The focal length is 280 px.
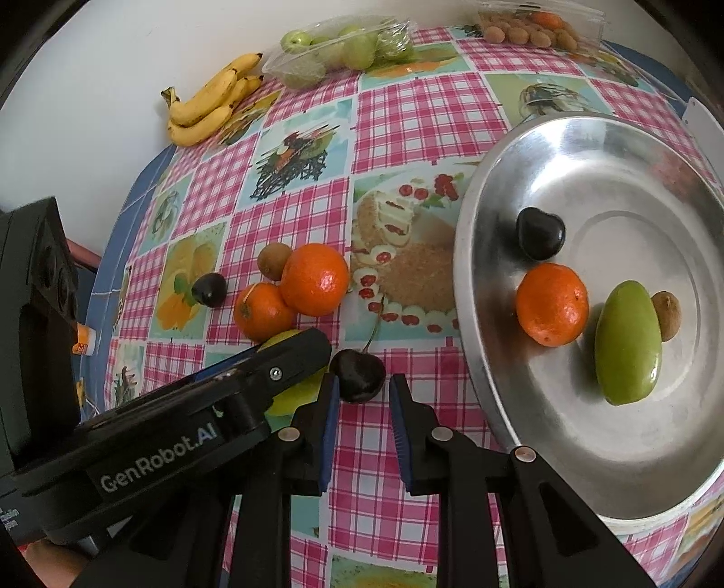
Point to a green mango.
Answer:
(627, 341)

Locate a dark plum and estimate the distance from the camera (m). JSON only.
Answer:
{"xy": [540, 239], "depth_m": 0.111}

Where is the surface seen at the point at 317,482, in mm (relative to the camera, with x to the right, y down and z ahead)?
(-11, 45, 63)

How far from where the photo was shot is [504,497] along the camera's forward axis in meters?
0.060

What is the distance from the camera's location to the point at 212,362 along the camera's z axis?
0.193 meters

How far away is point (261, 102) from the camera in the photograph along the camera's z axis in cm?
30.9

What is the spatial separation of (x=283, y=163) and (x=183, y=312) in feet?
0.559

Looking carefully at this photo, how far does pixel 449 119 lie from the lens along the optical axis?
6.73 inches

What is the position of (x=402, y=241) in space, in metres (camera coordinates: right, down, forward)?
(0.025, -0.041, 0.159)

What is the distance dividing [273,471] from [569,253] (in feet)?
0.543

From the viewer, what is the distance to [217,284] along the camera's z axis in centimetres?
19.5

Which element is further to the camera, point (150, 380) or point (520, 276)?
point (150, 380)

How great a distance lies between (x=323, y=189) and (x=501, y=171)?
0.421 ft

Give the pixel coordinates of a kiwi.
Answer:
[668, 314]

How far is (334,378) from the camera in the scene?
11.5 cm

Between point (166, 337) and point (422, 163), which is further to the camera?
point (166, 337)

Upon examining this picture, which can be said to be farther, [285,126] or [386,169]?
[285,126]

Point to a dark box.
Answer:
[35,281]

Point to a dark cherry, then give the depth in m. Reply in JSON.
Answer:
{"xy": [357, 372], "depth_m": 0.127}

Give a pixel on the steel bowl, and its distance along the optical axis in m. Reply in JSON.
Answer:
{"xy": [497, 172], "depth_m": 0.116}

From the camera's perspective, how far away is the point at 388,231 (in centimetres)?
16.5

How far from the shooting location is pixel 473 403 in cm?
12.2

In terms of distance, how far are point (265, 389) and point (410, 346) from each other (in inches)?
3.05
